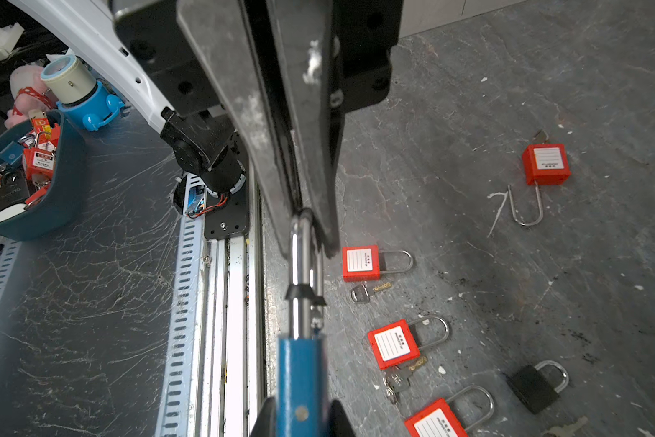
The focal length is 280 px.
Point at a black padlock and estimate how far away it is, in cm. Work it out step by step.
Location: (533, 389)
Endpoints: (518, 397), (563, 367)
Size in the image = √((563 − 518)² + (397 − 367)²) = 54 px
Physical size ≈ 5.4 cm
Distance = focal length × physical size / size in the image = 280 × 5.4 / 54 = 28.0 cm
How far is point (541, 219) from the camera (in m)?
0.343
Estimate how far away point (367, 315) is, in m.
0.343
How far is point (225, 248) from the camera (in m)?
0.426
